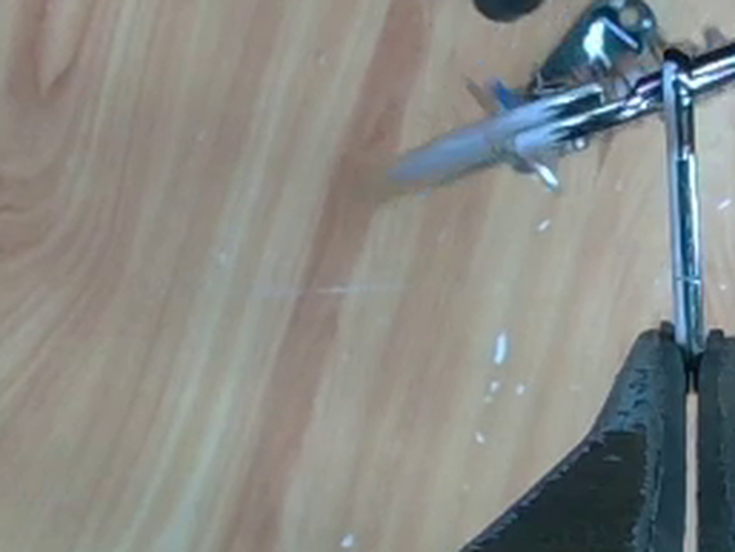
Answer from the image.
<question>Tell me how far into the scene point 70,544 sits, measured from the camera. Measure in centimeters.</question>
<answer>Its depth is about 38.5 cm.</answer>
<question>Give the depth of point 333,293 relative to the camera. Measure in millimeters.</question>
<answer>375 mm from the camera.</answer>
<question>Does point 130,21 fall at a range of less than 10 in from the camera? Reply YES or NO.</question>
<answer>NO</answer>
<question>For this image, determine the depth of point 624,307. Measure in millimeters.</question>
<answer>364 mm.</answer>
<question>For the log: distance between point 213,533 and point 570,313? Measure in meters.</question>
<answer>They're about 0.119 m apart.</answer>
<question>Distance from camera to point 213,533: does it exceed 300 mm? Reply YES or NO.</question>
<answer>YES</answer>
